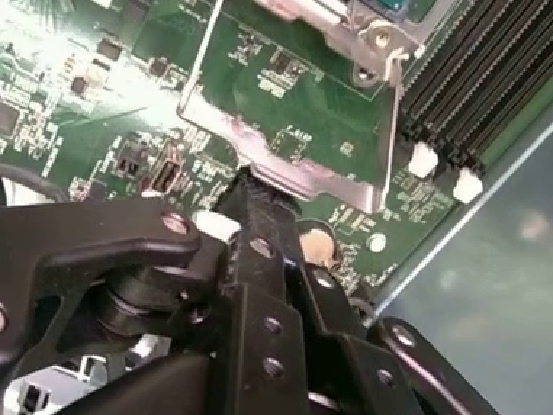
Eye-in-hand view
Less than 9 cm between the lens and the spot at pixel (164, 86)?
nope
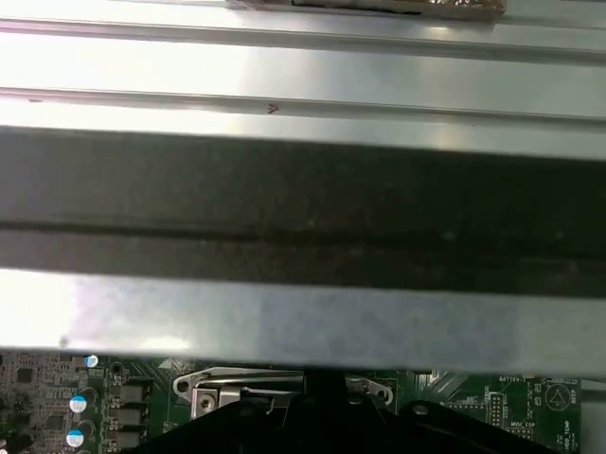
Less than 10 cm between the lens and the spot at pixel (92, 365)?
nope
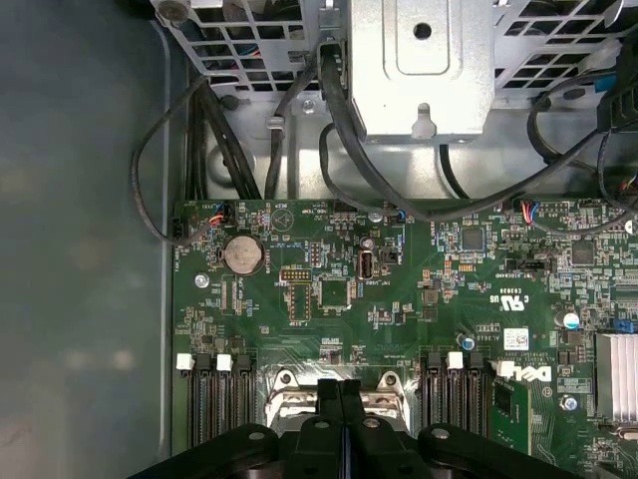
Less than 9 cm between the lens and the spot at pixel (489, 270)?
nope
